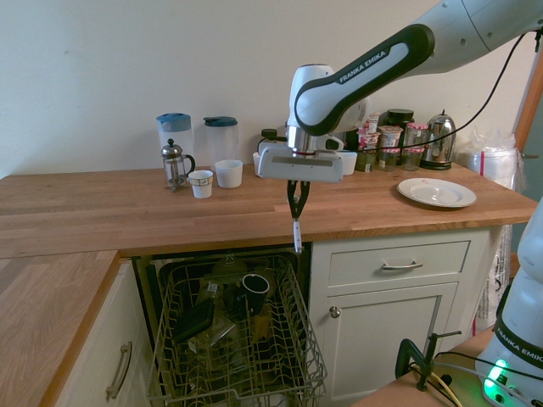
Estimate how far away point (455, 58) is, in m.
0.530
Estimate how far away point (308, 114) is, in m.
0.622
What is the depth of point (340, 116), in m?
0.622
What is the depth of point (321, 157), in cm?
79.1
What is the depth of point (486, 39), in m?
0.499
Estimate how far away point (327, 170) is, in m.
0.807
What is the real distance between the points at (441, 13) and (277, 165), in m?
0.424
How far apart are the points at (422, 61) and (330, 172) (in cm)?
33.0
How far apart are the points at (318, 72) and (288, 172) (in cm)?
23.0
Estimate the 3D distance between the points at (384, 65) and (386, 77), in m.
0.019
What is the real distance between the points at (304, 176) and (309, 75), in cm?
22.8
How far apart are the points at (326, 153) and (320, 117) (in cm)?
17.6
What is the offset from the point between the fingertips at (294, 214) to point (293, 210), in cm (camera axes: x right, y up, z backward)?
-0.5, 0.9, 1.5
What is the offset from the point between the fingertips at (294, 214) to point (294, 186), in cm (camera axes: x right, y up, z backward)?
-0.3, 6.7, 3.7
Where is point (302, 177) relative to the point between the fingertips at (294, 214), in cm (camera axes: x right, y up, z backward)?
1.5, 8.9, 5.2
